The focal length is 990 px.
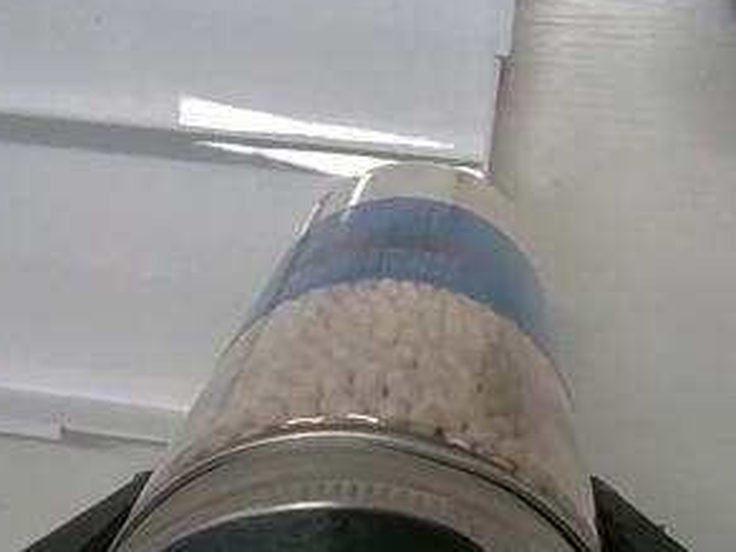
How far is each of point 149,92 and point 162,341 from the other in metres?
0.088

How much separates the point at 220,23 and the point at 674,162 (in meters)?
0.162

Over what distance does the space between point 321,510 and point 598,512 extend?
49 mm

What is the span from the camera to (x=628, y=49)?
0.338m

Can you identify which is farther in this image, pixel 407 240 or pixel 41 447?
pixel 41 447

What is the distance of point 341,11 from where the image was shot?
0.346m

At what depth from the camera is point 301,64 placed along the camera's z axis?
13.74 inches

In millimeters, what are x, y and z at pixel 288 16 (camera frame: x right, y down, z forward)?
(-26, -87, 349)

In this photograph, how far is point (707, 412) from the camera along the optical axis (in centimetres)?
34.1

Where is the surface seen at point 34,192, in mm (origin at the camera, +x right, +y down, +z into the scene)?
(-120, -29, 367)

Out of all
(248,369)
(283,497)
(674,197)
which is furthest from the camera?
(674,197)

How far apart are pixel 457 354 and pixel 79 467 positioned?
0.285 m

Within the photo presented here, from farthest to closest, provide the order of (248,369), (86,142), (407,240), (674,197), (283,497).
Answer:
1. (86,142)
2. (674,197)
3. (407,240)
4. (248,369)
5. (283,497)

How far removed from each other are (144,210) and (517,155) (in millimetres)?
134

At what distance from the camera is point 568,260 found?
345 millimetres

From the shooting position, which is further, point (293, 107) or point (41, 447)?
point (41, 447)

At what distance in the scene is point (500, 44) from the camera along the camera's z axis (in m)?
0.306

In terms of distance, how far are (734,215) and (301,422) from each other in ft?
0.874

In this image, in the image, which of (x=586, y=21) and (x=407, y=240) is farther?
(x=586, y=21)

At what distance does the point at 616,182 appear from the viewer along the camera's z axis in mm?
341

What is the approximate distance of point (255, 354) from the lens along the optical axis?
13.3cm

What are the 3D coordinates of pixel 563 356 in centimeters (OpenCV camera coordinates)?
(7.0, 2.9, 34.8)

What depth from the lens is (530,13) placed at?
342mm
